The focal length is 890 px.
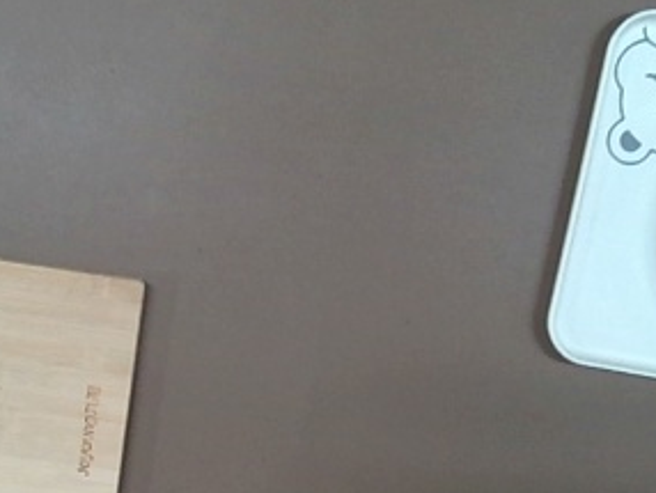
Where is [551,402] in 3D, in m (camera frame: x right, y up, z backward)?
(0.173, -0.123, -0.702)

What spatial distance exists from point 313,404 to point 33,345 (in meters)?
0.219

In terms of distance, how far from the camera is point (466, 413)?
69.6cm

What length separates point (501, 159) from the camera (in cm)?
69.2

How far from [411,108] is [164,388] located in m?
0.283

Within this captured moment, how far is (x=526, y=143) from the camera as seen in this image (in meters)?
0.694

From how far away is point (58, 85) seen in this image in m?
0.659

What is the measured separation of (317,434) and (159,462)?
0.125 m

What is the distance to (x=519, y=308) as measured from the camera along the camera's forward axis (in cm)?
69.7

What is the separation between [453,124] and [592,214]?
0.414 feet

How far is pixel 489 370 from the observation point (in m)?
0.696

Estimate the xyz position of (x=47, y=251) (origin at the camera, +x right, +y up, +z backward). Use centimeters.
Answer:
(-21.3, -0.3, -66.1)

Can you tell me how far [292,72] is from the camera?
67.5cm

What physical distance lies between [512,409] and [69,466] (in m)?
0.346

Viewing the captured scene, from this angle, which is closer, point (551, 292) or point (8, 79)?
point (8, 79)

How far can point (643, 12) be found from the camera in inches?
27.43

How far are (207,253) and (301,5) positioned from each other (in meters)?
0.195

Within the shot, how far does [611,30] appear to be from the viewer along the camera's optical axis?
0.697 metres

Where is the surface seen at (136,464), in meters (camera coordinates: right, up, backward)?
(-0.149, -0.170, -0.672)
